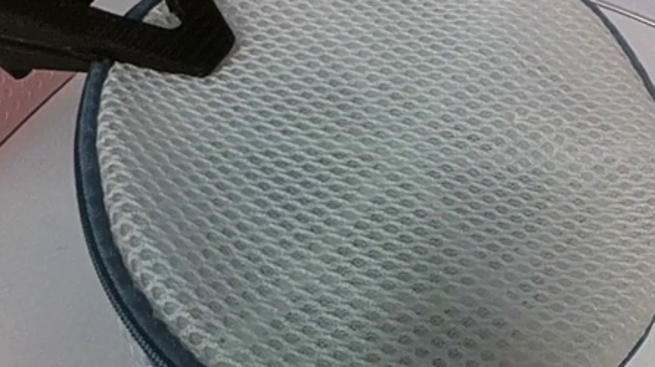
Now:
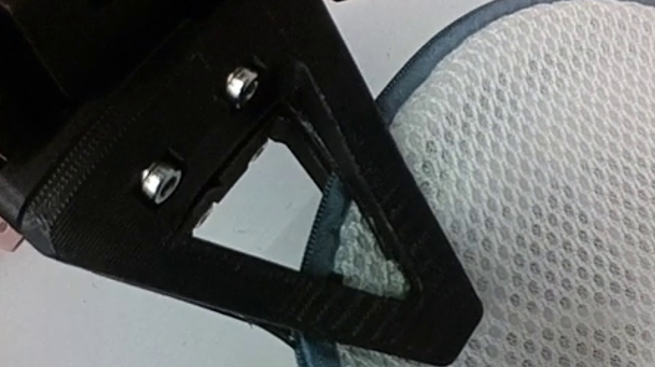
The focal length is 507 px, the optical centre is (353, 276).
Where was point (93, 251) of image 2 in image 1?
moved
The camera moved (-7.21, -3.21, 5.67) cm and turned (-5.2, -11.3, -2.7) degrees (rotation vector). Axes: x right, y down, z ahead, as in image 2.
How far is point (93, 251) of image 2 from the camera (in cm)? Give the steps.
Match in image 1: it moved, so can't triangulate
Depth by eye: about 7.1 cm
